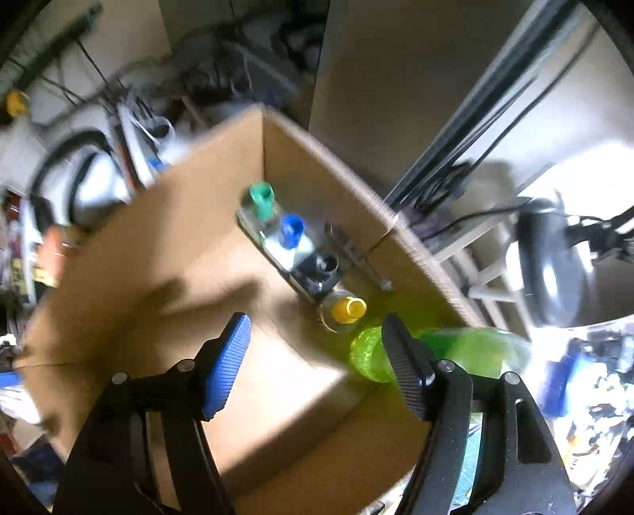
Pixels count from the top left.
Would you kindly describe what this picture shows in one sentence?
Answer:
A black gripper with blue pads reaches towards an open cardboard box holding small items with colourful caps and a green plastic bottle, with cables and other clutter around it.
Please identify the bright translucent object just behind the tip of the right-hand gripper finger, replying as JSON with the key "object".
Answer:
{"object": "green plastic bottle"}
Is the open cardboard box at 159,222 less than 0.082 meters away from where the picture was taken? (Y/N)
Answer:
N
what is distance of the blue cap at 292,232 to the camera
In m, please.
Answer:
0.236
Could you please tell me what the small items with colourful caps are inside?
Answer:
An open cardboard box
Point 272,313 — depth in m?
Answer:
0.279
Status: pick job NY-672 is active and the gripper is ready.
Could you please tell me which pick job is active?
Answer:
NY-672
